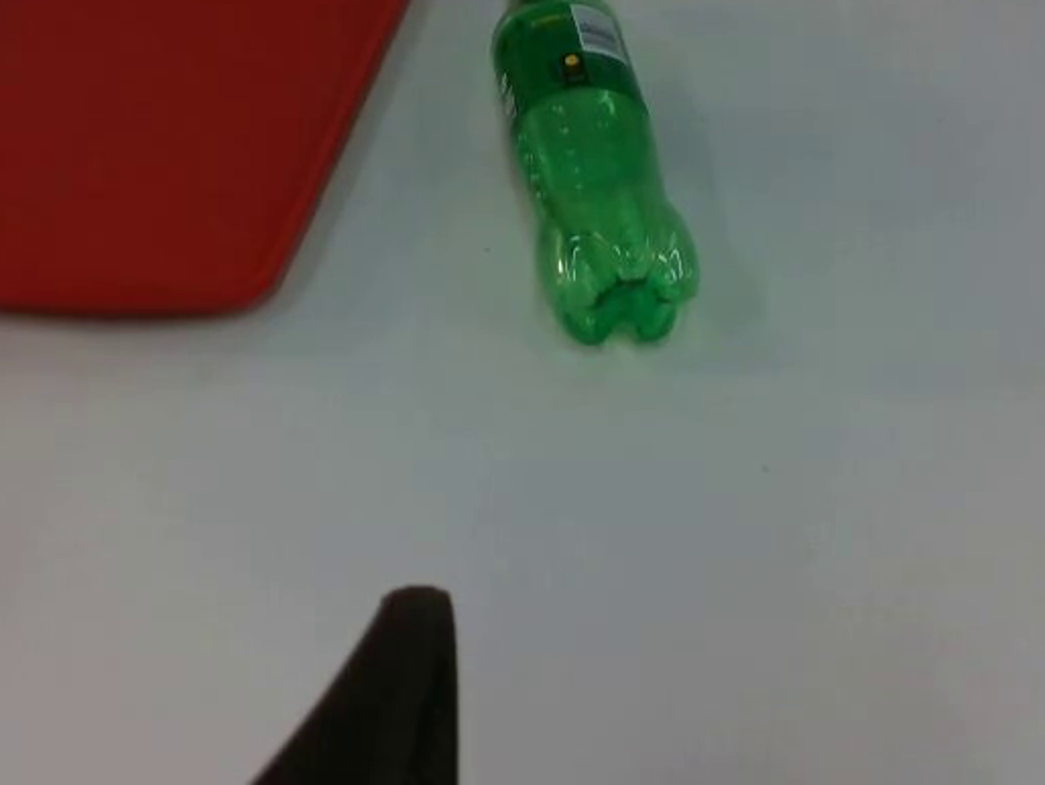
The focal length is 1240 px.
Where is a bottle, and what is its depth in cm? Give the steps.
Position in the image: (617, 255)
Edge pixels: (520, 160), (647, 117)
Size in pixels = sqrt((647 - 520)^2 + (160 - 117)^2) = 134 px
Real size: about 5.5 cm
Distance = focal length * real size / size in pixels = 1240 * 5.5 / 134 = 50.9 cm
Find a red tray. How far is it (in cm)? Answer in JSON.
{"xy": [114, 82], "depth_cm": 60.5}
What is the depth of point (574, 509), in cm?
44.8
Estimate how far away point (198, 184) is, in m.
0.558
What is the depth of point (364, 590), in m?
0.429
